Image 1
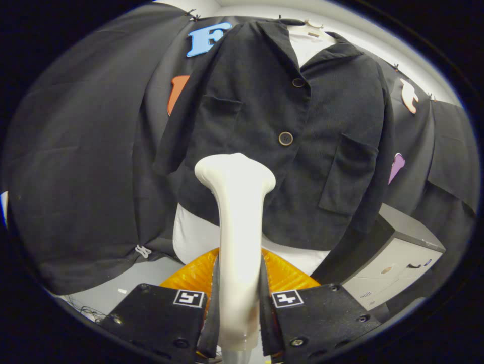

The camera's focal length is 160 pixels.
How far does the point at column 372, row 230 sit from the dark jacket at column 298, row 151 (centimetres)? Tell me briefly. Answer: Roughly 28.2 centimetres.
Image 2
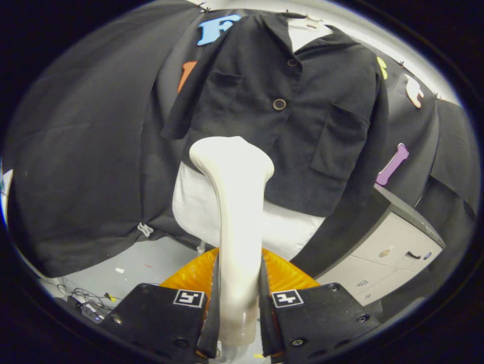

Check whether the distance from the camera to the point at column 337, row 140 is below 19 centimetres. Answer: no
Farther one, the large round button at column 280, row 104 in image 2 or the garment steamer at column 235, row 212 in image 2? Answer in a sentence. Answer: The large round button is more distant.
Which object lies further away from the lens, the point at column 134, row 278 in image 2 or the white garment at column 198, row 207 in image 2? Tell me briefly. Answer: Looks like the point at column 134, row 278 in image 2.
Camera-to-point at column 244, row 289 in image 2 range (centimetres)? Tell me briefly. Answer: Somewhere near 9.0 centimetres.
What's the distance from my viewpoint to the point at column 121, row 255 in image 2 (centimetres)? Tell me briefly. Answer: 84.5 centimetres or so.
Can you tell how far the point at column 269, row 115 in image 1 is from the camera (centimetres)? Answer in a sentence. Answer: The point at column 269, row 115 in image 1 sits about 24.6 centimetres away.
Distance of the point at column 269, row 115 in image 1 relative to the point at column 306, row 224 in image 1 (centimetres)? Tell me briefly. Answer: approx 22.3 centimetres
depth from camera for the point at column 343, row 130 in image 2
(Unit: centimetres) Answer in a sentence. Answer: I'd say 24.7 centimetres.
